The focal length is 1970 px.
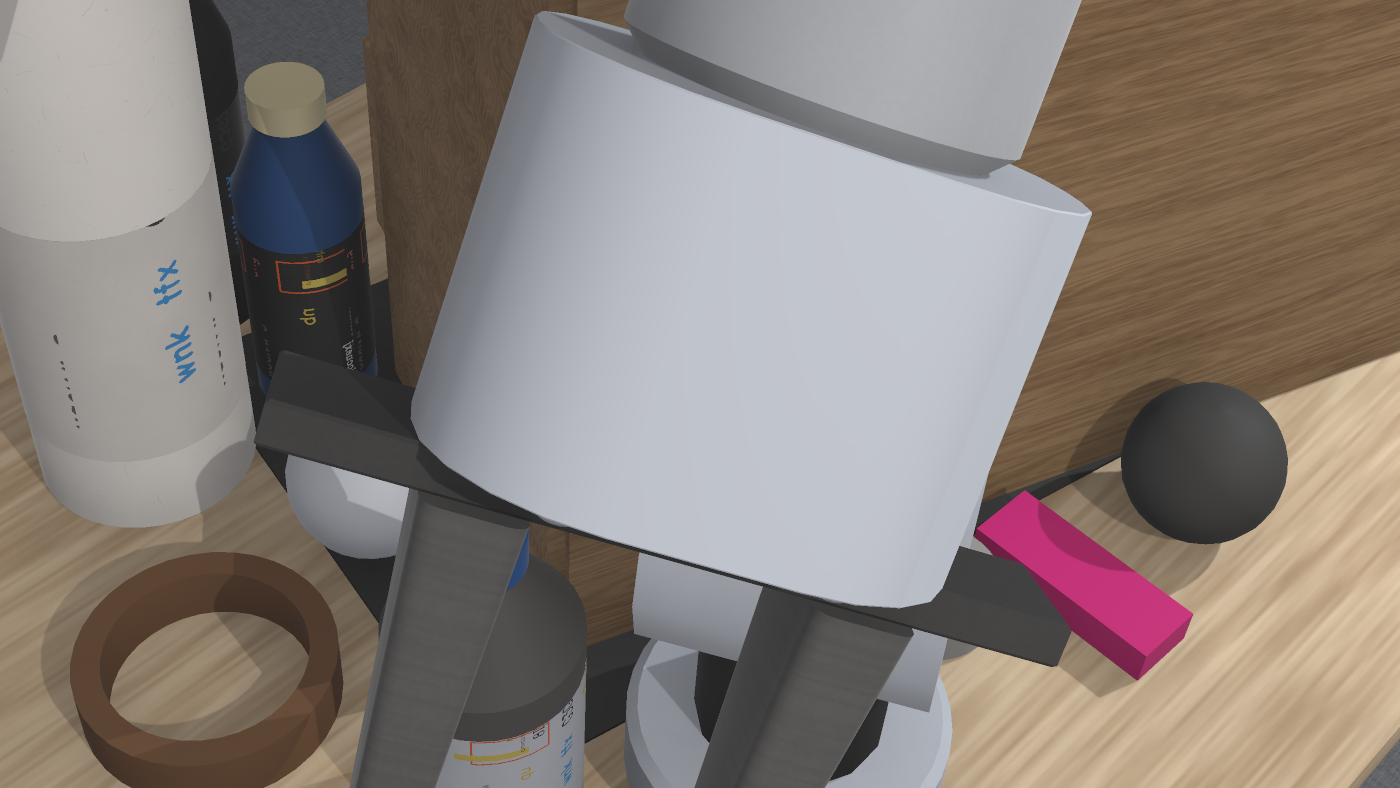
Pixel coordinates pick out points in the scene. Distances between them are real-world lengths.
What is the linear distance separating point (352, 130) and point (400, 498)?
0.29m

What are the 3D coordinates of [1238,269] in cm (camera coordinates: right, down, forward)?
(21.8, -5.0, 80.0)

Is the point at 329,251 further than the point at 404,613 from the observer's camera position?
Yes

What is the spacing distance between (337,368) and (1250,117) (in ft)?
1.81

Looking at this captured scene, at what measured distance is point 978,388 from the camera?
0.23 m

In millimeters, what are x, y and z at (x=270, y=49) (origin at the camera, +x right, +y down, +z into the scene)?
(-463, -371, 2125)

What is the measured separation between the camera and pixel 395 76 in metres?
0.72

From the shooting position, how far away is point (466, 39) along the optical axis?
2.057 ft

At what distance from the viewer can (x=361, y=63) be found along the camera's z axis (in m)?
2.12

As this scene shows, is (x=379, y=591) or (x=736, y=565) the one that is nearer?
(x=736, y=565)

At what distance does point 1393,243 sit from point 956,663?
26.8 cm

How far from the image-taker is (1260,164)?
0.76 metres

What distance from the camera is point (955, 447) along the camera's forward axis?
0.747 ft

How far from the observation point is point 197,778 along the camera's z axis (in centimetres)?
70.2

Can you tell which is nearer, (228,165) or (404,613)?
(404,613)

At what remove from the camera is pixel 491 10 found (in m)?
0.59

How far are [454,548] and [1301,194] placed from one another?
0.62 m
